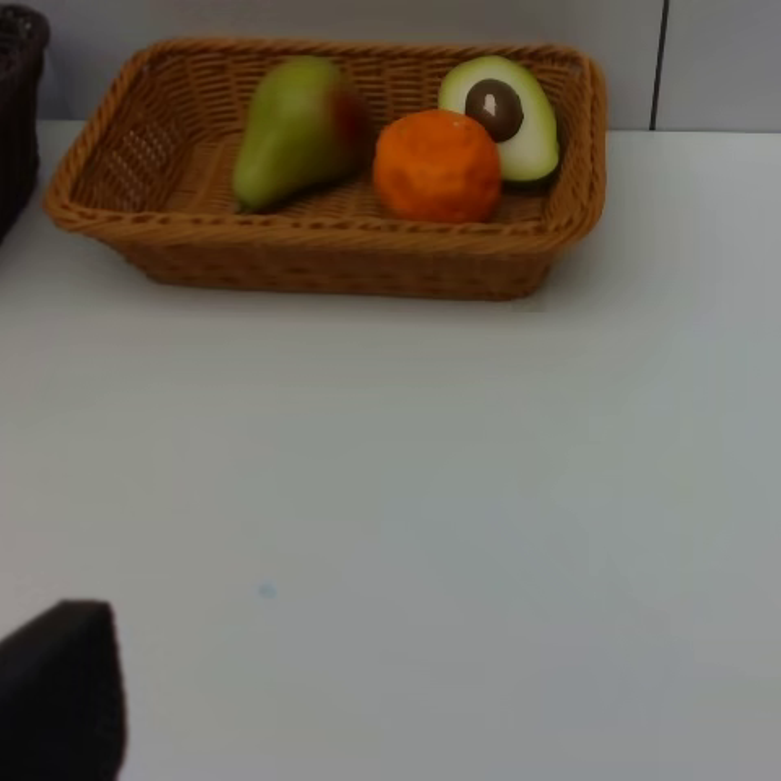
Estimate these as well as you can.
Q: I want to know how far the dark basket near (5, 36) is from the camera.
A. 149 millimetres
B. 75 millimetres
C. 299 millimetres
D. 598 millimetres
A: D
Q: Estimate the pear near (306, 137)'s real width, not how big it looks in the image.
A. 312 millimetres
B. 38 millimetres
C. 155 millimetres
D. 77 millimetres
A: D
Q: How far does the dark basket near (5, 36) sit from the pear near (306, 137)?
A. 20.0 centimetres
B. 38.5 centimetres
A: A
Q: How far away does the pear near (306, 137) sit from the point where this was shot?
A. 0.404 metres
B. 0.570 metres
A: B
